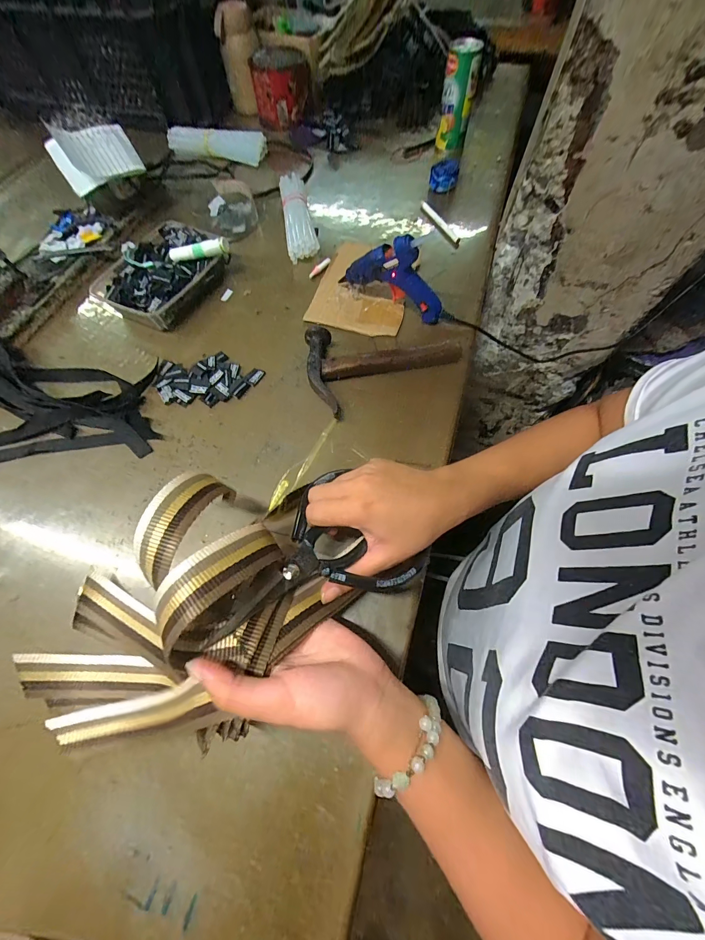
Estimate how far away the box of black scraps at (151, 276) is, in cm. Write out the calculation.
Edges: (121, 316), (205, 232)
Real size ≈ 16.6 cm
Size in the image = √((205 - 121)² + (316 - 232)²) = 119 px
Focal length ≈ 350 px
Depth = focal length × real size / size in the image = 350 × 16.6 / 119 = 48.8 cm
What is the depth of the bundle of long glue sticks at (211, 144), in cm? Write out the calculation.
Edges: (168, 144), (267, 149)
Real size ≈ 17.9 cm
Size in the image = √((267 - 168)² + (149 - 144)²) = 99 px
Depth = focal length × real size / size in the image = 350 × 17.9 / 99 = 63.3 cm
